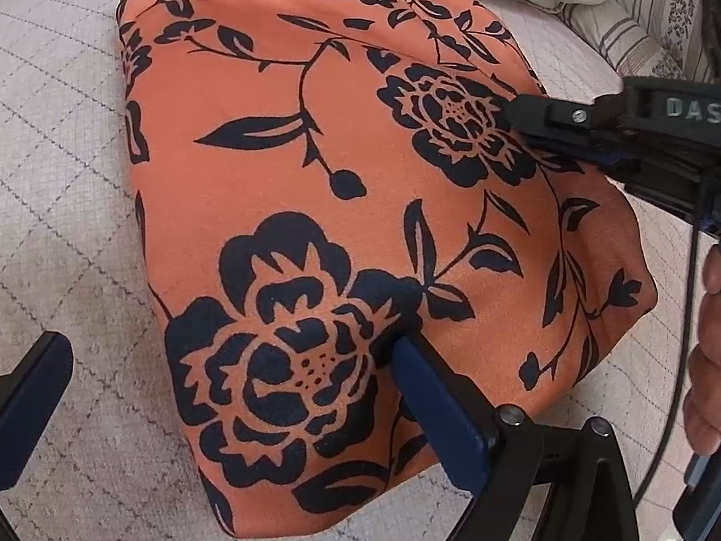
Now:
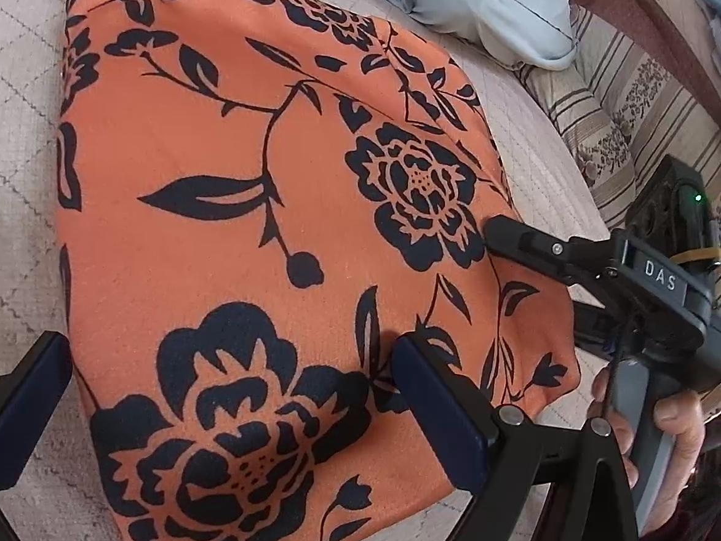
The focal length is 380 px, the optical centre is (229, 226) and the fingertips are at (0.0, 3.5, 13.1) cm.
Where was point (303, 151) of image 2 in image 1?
[336, 90]
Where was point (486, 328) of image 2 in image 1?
[548, 240]
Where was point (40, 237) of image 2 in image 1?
[120, 205]
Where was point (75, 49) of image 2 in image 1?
[130, 47]
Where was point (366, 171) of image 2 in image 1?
[399, 104]
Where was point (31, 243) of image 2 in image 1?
[112, 211]
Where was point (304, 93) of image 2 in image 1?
[333, 47]
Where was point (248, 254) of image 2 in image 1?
[293, 174]
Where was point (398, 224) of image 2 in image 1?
[436, 147]
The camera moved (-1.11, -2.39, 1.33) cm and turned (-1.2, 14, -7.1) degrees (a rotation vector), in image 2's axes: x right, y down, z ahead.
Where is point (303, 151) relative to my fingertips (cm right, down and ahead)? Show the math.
Match in image 1: (336, 90)
Lens distortion: too large to triangulate
Estimated depth ≈ 11.8 cm
Right of the camera = (x - centre x) * depth / focal length = (303 - 229) * 11.8 / 380 = 2.3 cm
Down from the camera = (y - centre y) * depth / focal length = (151 - 226) * 11.8 / 380 = -2.3 cm
From the fingertips = (right, down, depth) - fingertips = (2.3, -2.3, 11.8) - (0.0, 3.5, 13.1) = (2.3, -5.8, -1.3) cm
If I closed now, would that point be between the fingertips? no
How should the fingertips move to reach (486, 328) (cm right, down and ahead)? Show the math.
Match in image 1: (548, 240)
Lens distortion: too large to triangulate
Estimated depth ≈ 12.1 cm
Right of the camera ≈ 10.2 cm
Down from the camera ≈ 4.1 cm
From the fingertips = (right, down, depth) - fingertips = (10.2, 4.1, 12.1) - (0.0, 3.5, 13.1) = (10.2, 0.6, -1.0) cm
If I closed now, would that point be between the fingertips? no
